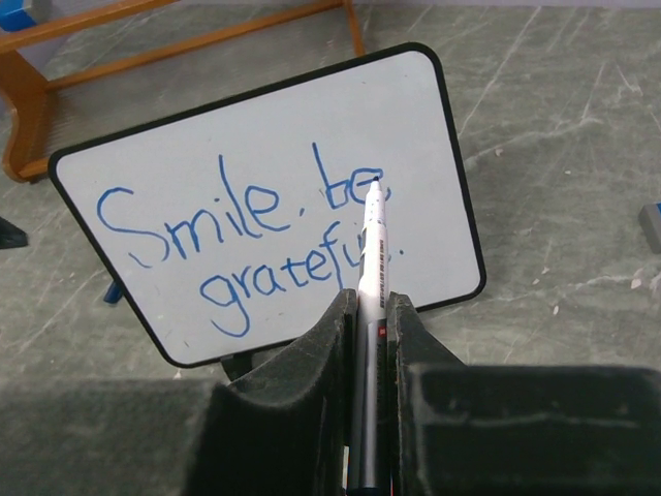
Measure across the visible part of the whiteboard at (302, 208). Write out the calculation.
Actual size ≈ 29.7 cm
Edges: (106, 265), (462, 163)
Size in pixels = √((462 − 106)² + (265 − 163)²) = 370 px
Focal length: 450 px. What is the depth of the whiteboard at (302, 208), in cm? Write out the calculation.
Distance from the camera = focal length × actual size / size in pixels = 450 × 29.7 / 370 = 36.1 cm
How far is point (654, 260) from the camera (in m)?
0.40
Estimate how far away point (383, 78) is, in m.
0.31
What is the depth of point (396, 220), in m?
0.35
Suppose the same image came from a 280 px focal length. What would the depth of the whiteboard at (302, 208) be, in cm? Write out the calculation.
Distance from the camera = focal length × actual size / size in pixels = 280 × 29.7 / 370 = 22.5 cm
